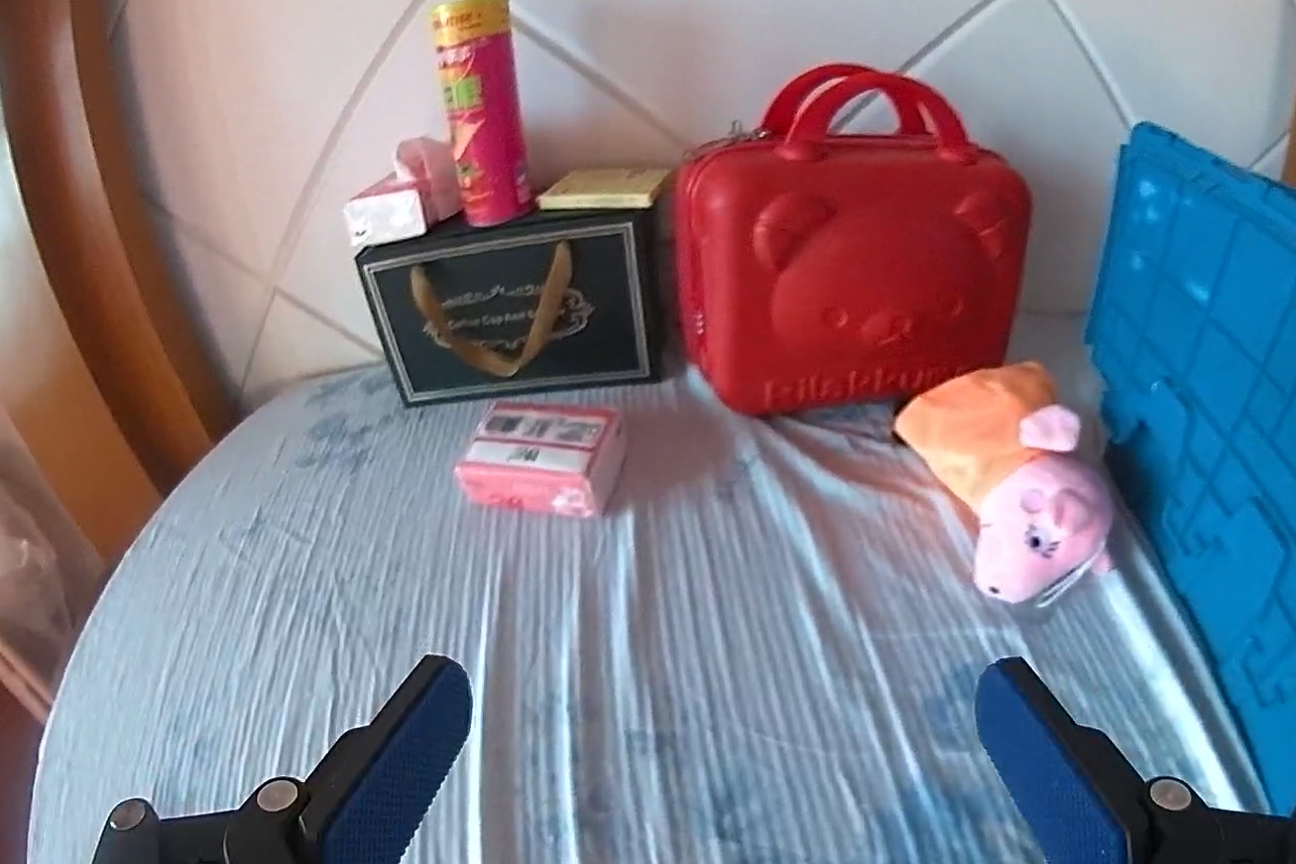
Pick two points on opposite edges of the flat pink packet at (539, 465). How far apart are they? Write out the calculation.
Actual size ≈ 8.4 cm
Edges: (535, 513), (545, 406)
Size in the image = √((545 − 535)² + (513 − 406)²) = 107 px
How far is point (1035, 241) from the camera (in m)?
0.636
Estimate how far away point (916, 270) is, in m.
0.431
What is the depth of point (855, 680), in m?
0.353
